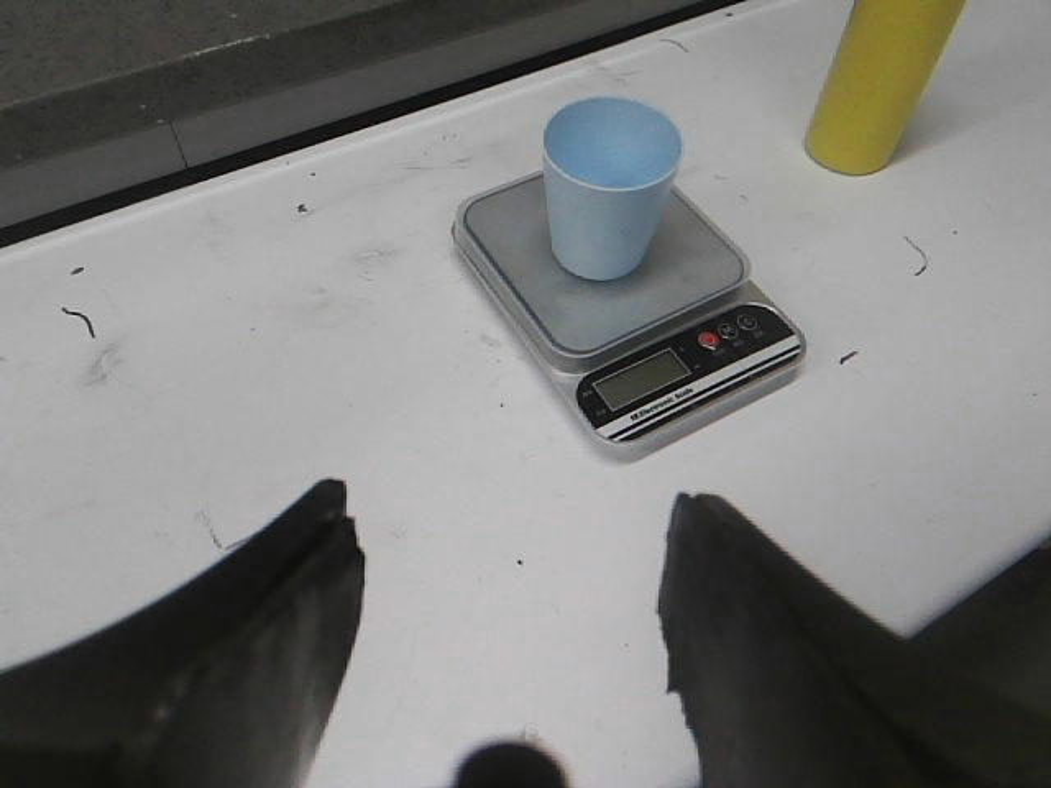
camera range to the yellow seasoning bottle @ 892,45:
51 cm
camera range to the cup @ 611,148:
46 cm
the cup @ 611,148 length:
10 cm
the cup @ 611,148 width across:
7 cm
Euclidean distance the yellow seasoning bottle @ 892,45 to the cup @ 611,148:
20 cm
